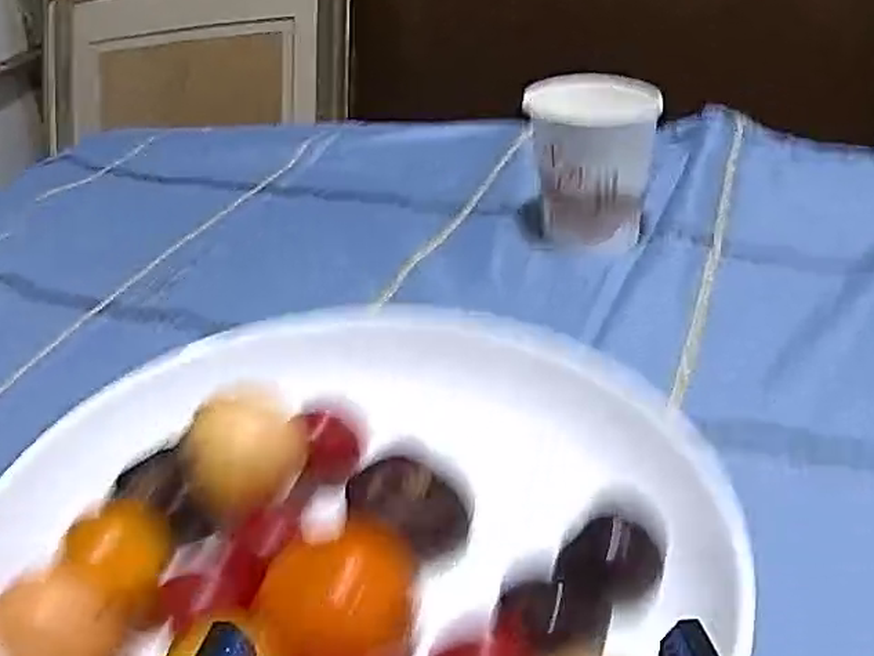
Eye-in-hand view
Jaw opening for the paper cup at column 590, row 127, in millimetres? 60 mm
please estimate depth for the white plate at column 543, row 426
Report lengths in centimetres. 31.2 cm
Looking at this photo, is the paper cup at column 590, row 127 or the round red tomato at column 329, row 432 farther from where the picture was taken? the paper cup
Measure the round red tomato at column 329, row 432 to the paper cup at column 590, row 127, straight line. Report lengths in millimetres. 215 mm
